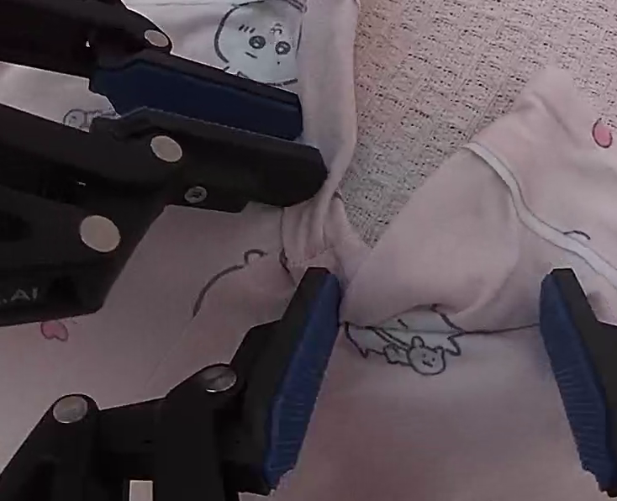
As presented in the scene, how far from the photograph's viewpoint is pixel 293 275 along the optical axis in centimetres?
13.3

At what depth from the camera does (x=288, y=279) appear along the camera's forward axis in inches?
5.29

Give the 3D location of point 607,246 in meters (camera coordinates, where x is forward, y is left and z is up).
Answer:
(0.108, -0.070, -0.001)

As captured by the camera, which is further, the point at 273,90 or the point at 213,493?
the point at 273,90

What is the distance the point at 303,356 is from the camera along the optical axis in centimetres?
9.7

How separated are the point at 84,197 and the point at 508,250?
3.57 inches

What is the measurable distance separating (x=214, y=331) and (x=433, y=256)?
0.204 ft

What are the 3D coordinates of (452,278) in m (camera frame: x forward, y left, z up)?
(0.114, -0.032, -0.007)

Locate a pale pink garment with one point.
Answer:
[456, 451]

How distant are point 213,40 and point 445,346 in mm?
106

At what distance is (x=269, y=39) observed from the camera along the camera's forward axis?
5.44 inches

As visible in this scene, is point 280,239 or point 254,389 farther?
point 280,239

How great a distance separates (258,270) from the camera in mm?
137

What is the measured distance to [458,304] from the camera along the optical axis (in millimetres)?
115

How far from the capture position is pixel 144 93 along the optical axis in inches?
4.33

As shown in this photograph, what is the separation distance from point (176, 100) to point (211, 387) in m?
0.064

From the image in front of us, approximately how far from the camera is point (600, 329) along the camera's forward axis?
8.6 cm
